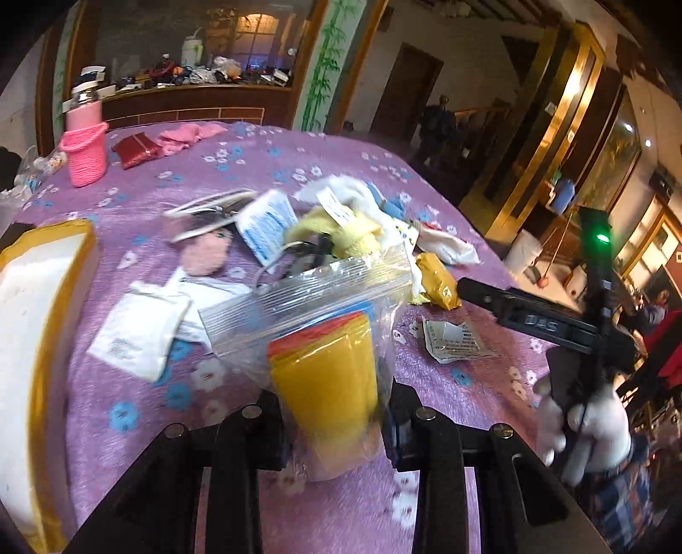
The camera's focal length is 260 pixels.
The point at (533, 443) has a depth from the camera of 184 millimeters.
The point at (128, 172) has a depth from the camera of 308 millimeters.
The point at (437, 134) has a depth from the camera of 2501 millimeters.
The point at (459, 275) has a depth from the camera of 341 millimeters.
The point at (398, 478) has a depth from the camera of 147 millimeters.
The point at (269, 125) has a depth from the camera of 1010 millimeters.
